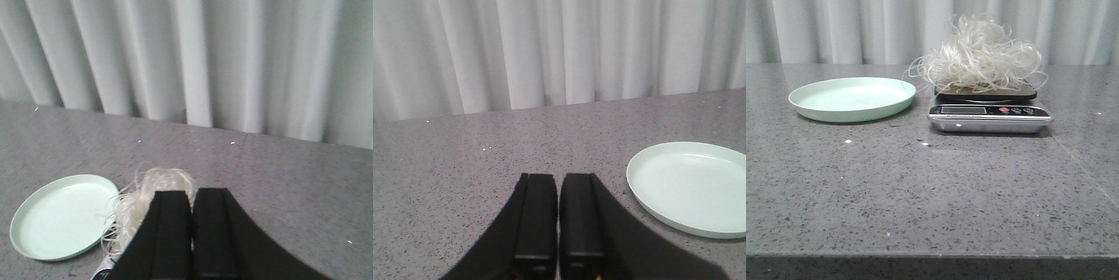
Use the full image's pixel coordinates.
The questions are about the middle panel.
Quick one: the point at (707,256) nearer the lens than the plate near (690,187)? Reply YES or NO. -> YES
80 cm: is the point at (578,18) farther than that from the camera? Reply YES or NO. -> NO
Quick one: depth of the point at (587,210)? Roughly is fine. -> Depth: 9 cm.
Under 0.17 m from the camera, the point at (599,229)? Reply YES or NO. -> YES
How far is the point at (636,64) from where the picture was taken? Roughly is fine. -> Close to 66 cm.
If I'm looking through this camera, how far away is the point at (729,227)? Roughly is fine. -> Maybe 32 cm.
